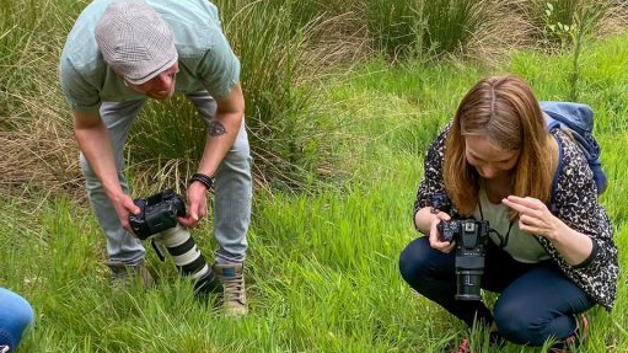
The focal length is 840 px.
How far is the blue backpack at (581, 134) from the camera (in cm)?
304.1
